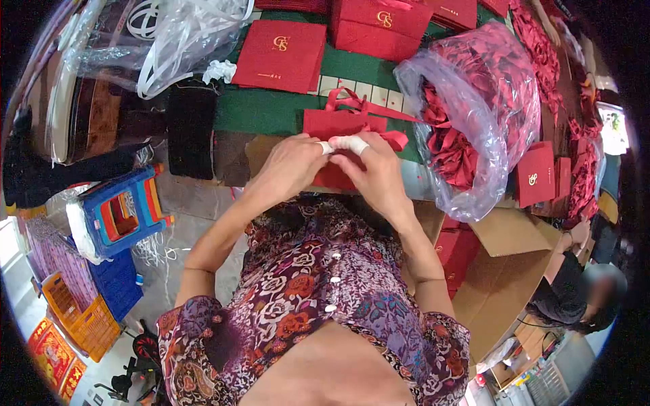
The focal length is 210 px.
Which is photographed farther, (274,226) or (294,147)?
(274,226)

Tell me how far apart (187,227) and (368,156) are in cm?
112.8

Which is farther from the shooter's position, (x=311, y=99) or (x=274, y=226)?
(x=274, y=226)

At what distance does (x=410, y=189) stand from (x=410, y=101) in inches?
6.81

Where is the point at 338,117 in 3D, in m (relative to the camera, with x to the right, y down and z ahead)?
(0.038, -0.139, 0.325)

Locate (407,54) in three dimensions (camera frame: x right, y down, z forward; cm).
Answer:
(15.7, -25.3, 26.8)

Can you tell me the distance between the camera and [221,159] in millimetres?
381

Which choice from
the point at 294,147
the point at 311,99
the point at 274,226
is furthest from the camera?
the point at 274,226

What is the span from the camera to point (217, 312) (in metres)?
0.228

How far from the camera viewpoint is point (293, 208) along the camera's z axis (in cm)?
46.8

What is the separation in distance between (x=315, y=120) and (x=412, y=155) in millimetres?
196

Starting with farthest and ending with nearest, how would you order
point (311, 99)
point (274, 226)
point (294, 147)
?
point (274, 226) > point (311, 99) > point (294, 147)

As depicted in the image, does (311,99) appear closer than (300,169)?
No

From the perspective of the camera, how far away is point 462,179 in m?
0.324

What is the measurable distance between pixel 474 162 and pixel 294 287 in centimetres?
37.2

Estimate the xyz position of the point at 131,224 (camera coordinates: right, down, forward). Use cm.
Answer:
(-107.8, 13.4, 86.0)

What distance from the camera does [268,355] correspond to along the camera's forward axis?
0.157 meters

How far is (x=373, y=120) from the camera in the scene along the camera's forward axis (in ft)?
1.069

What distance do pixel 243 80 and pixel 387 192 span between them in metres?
0.307

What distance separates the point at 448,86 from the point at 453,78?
0.032m

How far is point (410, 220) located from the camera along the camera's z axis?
29.0 centimetres

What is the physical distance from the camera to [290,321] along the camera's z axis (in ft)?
0.640

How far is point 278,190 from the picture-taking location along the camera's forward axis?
268 millimetres
